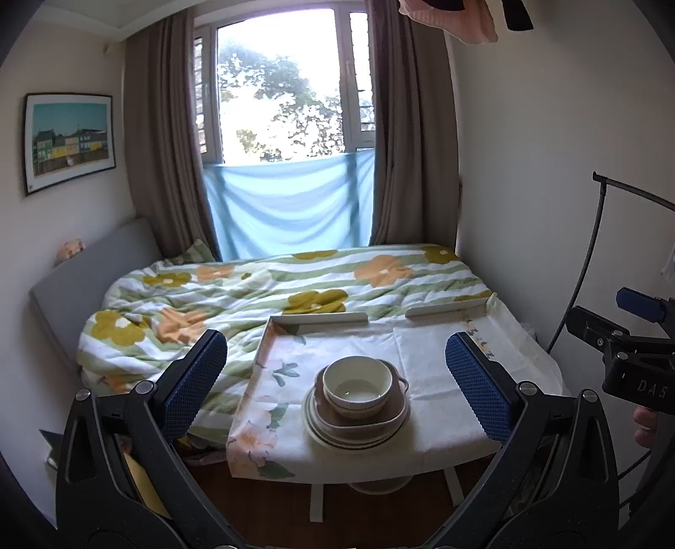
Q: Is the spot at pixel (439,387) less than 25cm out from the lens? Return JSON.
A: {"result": false}
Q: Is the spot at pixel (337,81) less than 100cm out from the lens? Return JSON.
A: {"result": false}
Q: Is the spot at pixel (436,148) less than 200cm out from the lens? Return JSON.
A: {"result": true}
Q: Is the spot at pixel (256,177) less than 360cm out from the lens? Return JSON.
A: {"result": true}
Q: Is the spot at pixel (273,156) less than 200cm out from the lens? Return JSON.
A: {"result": true}
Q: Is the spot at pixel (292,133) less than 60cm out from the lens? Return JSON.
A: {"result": false}
